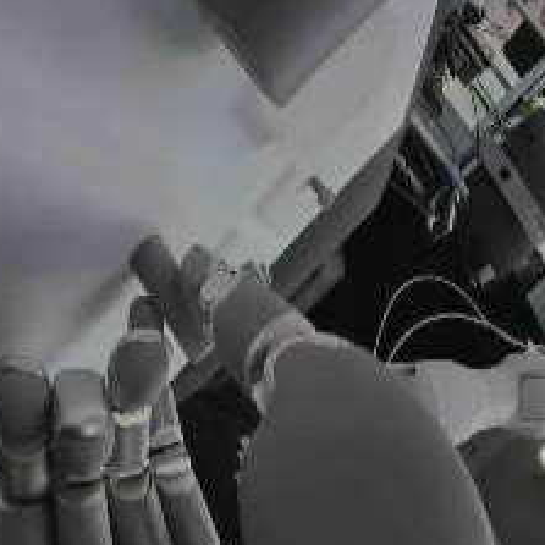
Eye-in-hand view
So is the spot at 282,186 further from the camera than 50 centimetres, would you say? Return a boolean.
False
What distance is the spot at 284,74 from the camera at? Roughly is fine. Use a full sentence.
Measured from the camera, the spot at 284,74 is 8 centimetres away.
What's the depth of the spot at 125,160 in this frame? Roughly is fine. Use a full sentence.
The camera is separated from the spot at 125,160 by 9 centimetres.
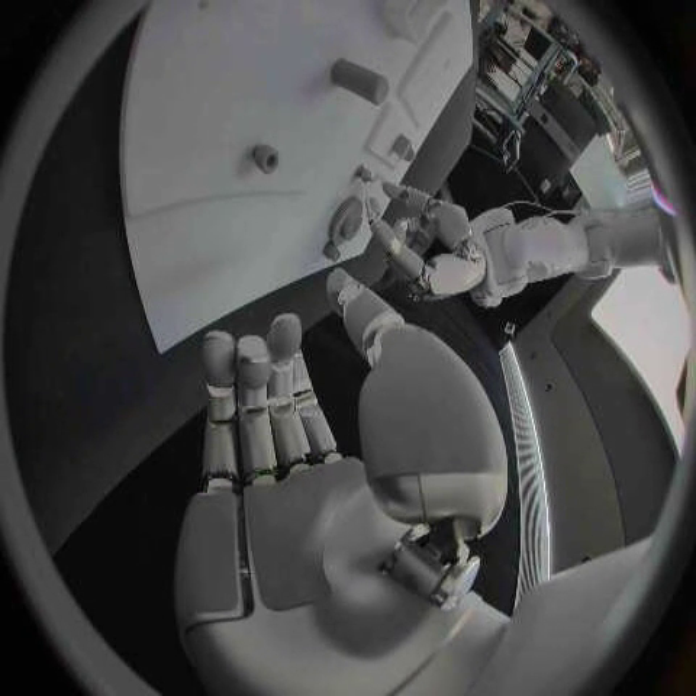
So is the spot at 192,299 further from the camera than 30 centimetres, would you say? Return a boolean.
False
What distance is the spot at 205,315 from the camera at? Roughly is fine. Use a full sentence.
Measured from the camera, the spot at 205,315 is 16 centimetres away.
What's the depth of the spot at 241,225 in this frame? Roughly is fine. Use a full sentence.
The camera is separated from the spot at 241,225 by 13 centimetres.
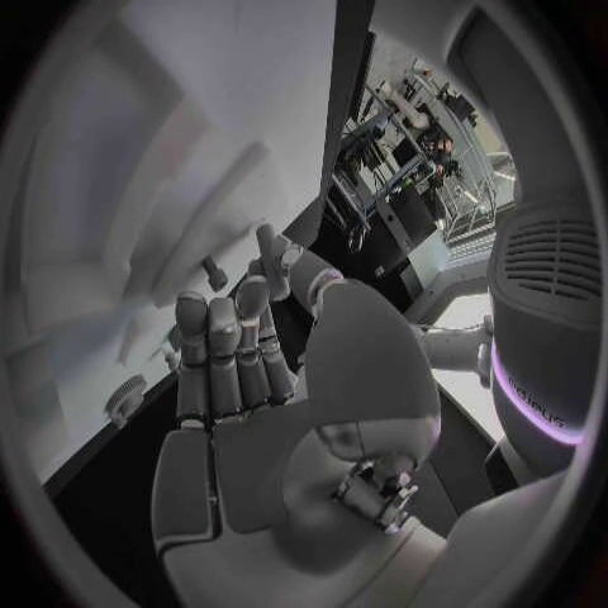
So is the spot at 413,289 further from the camera than 470 centimetres, would you say? Return a boolean.
False
What distance is the spot at 404,180 from the camera at? Roughly is fine. Use a full sentence.
Measured from the camera, the spot at 404,180 is 93 centimetres away.
What's the depth of the spot at 257,177 in this frame? Roughly is fine. Use a full sentence.
The camera is separated from the spot at 257,177 by 9 centimetres.
